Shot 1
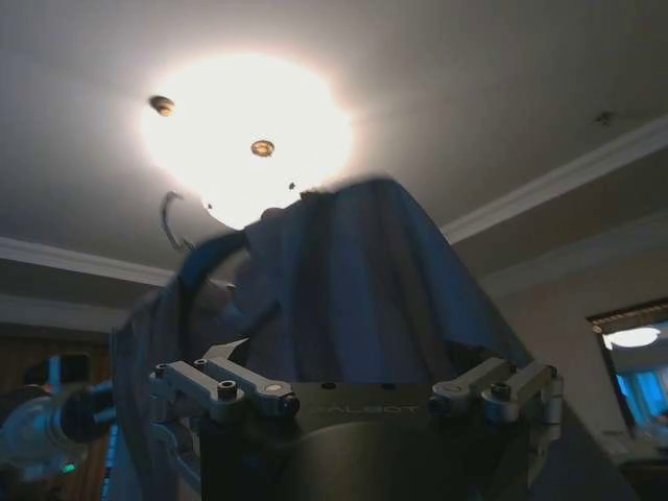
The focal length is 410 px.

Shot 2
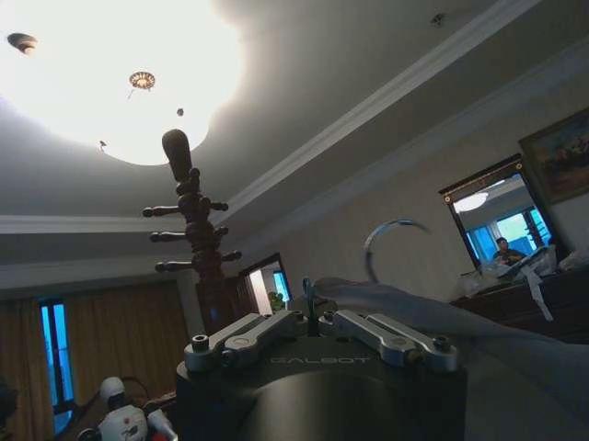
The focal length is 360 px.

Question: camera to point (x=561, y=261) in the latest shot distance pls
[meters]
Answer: It's roughly 2.88 m from the lens.

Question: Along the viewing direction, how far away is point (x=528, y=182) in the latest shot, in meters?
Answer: The depth is 3.05 m.

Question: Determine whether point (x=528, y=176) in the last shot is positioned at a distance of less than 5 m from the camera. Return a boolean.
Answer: true

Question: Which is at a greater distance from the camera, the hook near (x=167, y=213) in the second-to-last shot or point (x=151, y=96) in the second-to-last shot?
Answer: That's the hook near (x=167, y=213) in the second-to-last shot.

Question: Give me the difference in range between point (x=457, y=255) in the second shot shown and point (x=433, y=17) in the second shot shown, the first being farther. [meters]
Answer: Point (x=457, y=255) in the second shot shown sits 1.21 m further back.

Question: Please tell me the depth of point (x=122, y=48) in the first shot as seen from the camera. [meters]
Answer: Depth: 1.63 m.

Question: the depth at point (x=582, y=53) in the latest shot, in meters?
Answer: 2.84 m.

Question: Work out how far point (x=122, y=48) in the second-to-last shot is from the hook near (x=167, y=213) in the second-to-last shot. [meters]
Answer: I'd say 1.32 m.

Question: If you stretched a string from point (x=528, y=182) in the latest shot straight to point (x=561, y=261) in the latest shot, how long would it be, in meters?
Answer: They're about 0.70 m apart.

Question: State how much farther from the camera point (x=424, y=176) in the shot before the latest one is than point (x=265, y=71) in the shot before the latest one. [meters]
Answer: It's 0.84 m deeper.

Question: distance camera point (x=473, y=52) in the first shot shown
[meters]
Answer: Maybe 1.77 m.

